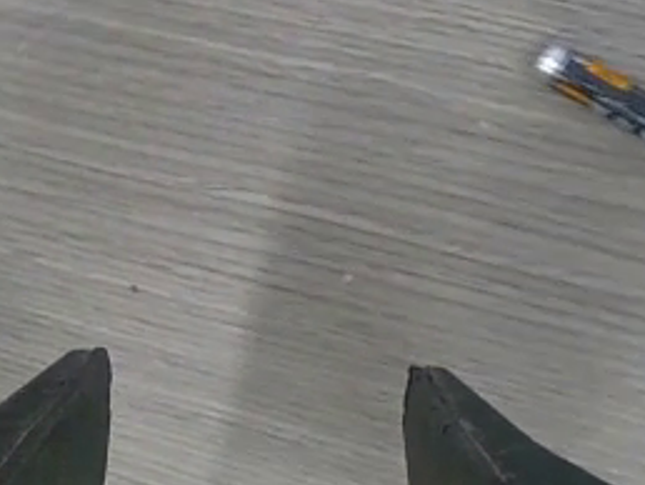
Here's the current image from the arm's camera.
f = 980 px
- Need the farther of the surface at column 26, row 23 and the surface at column 481, row 468 from the camera. Answer in a sentence.
- Seen from the camera, of the surface at column 26, row 23 and the surface at column 481, row 468 the further one is the surface at column 26, row 23.
- I'd like the distance from the camera to the surface at column 638, row 273. Answer in a sentence.
- The surface at column 638, row 273 lies at roughly 9.1 inches from the camera.
- Distance from the surface at column 481, row 81 to the surface at column 273, row 111? Answer in a sentence.
- The vector from the surface at column 273, row 111 to the surface at column 481, row 81 has a length of 2.0 inches.
- please estimate depth for the surface at column 238, row 46
Answer in a sentence.
- By my estimate, the surface at column 238, row 46 is 9.6 inches from the camera.
- Distance of the surface at column 73, row 81 relative to the surface at column 238, row 46? Answer in a sentence.
- A string stretched from the surface at column 238, row 46 to the surface at column 73, row 81 would measure 1.7 inches.
- Tell me how far it is between the surface at column 26, row 23 and the surface at column 638, row 273. Answer in a sentence.
- The estimated distance from the surface at column 638, row 273 to the surface at column 26, row 23 is 6.5 inches.
- Where along the depth axis is the surface at column 273, row 111, counting from the camera? Answer in a sentence.
- The surface at column 273, row 111 has a depth from the camera of 9.6 inches.
- At what distance from the camera does the surface at column 73, row 81 appear? Answer in a sentence.
- The surface at column 73, row 81 is at a depth of 9.9 inches.
